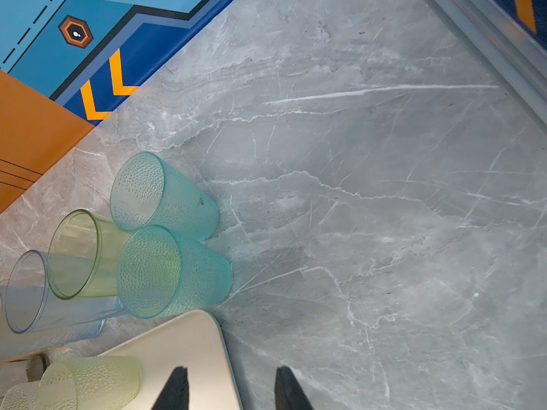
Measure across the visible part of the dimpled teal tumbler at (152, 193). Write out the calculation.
True span ≈ 11.5 cm
Endpoints: (112, 188), (213, 201)
Span in pixels = √((213 − 112)² + (201 − 188)²) = 102 px
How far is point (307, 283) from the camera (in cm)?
28.3
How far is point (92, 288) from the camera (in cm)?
24.9
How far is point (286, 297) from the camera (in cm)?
29.2
